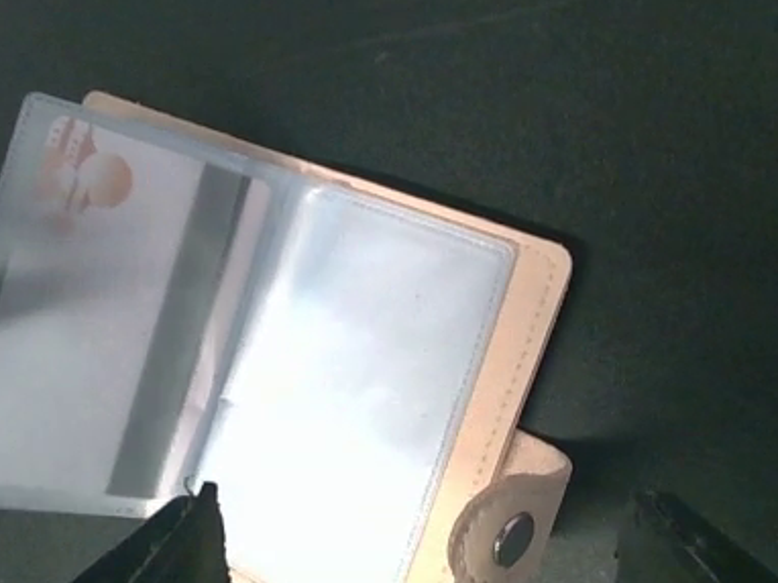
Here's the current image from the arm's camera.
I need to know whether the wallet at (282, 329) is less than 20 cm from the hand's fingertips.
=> yes
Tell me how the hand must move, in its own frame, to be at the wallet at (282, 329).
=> 3.4 cm left, then 3.1 cm down, then 10.0 cm forward
